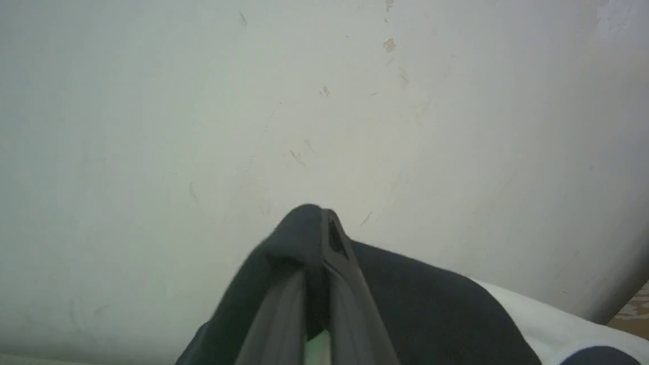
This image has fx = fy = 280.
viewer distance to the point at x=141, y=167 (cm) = 34.4
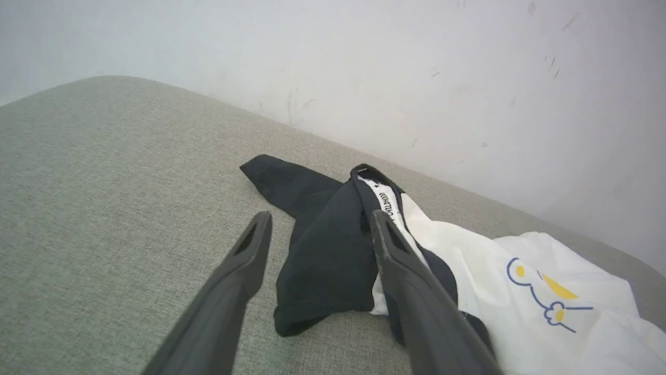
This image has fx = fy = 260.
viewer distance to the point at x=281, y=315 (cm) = 15.5
